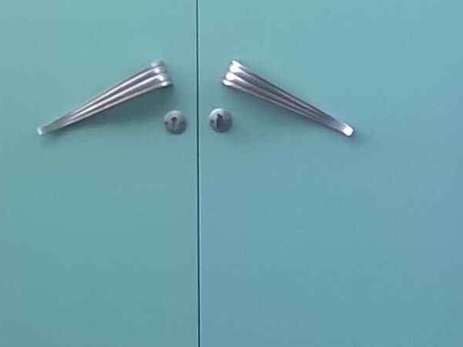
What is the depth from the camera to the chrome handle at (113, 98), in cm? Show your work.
Opposite edges: (41, 136), (168, 72)
Real size parallel to the image plane ≈ 21.5 cm
Size in the image = √((168 - 41)² + (136 - 72)²) = 142 px
Focal length ≈ 1760 px
Distance = focal length × real size / size in the image = 1760 × 21.5 / 142 = 266.5 cm
